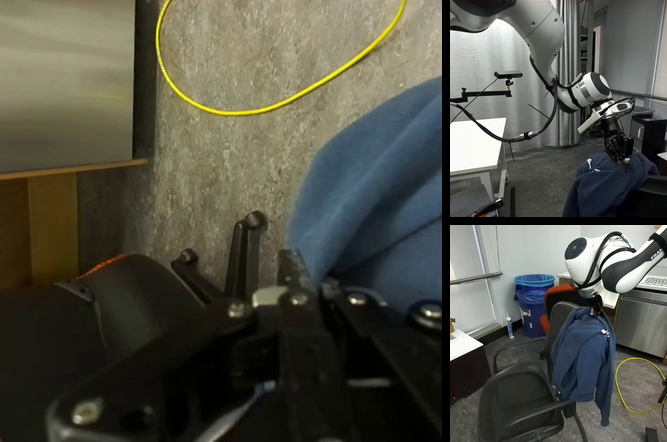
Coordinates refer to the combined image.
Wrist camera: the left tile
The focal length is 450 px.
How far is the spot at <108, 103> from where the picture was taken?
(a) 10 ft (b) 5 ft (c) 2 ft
b
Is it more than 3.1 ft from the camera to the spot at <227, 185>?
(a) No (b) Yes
b
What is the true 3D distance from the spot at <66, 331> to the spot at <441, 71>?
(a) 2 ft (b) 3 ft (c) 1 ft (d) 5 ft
b
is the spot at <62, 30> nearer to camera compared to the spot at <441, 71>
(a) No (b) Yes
a
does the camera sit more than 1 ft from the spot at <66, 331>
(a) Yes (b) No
a
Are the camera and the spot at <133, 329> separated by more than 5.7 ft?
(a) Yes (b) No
b
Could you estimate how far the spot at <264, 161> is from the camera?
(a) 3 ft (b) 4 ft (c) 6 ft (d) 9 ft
b
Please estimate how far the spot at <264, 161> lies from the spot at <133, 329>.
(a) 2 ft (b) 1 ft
a
